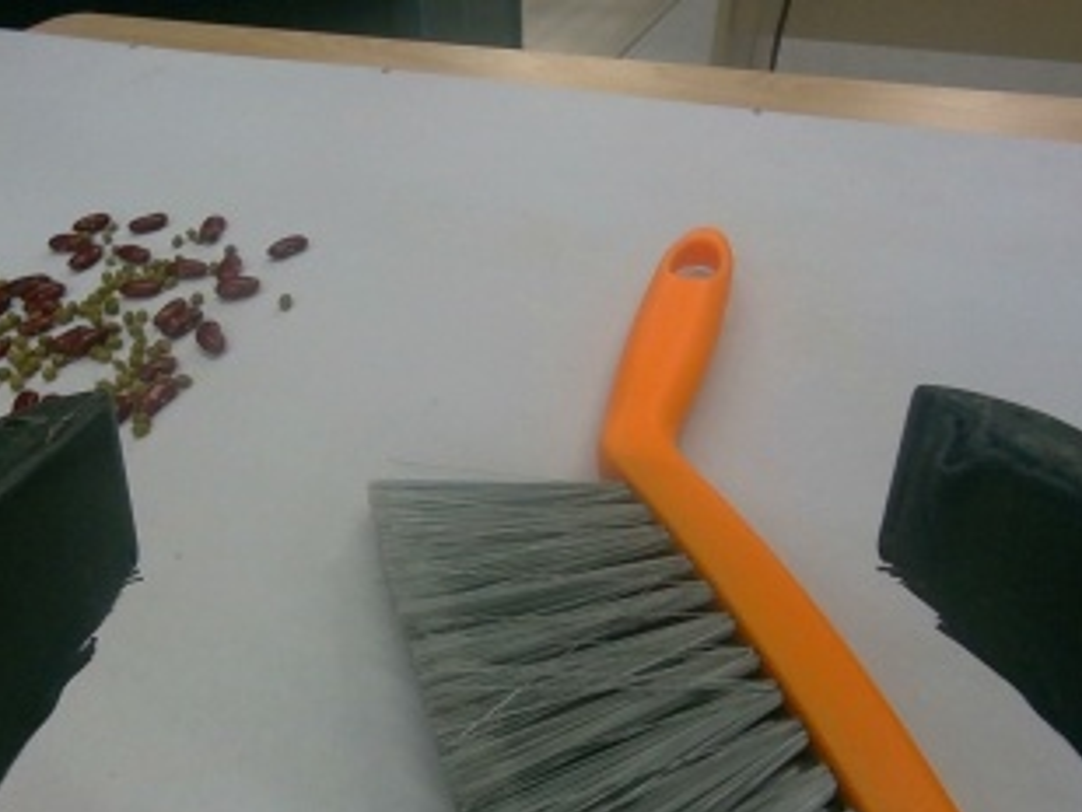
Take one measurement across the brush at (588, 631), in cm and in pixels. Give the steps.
True span: about 7.7 cm
Opposite edges: (426, 698), (773, 556)
Span in pixels = sqrt((773 - 426)^2 + (698 - 556)^2) = 375 px
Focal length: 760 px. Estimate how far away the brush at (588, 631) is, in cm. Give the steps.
Distance = focal length * true span / span in pixels = 760 * 7.7 / 375 = 15.6 cm
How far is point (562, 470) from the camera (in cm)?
20.2
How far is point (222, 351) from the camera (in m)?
0.253
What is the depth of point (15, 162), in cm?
38.3
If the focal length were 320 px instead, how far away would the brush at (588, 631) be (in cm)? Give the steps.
Distance = focal length * true span / span in pixels = 320 * 7.7 / 375 = 6.6 cm
